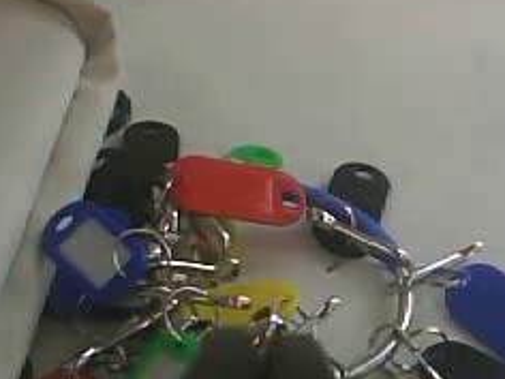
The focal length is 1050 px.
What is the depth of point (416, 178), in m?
0.388
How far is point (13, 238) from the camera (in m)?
0.332
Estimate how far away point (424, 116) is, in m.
0.418
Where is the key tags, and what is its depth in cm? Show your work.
Pixel: (238, 191)
Endpoints: (171, 182), (306, 199)
Size in the image = √((306 − 171)² + (199 − 182)²) = 136 px
Real size ≈ 4.6 cm
Distance = focal length × real size / size in the image = 1050 × 4.6 / 136 = 35.5 cm
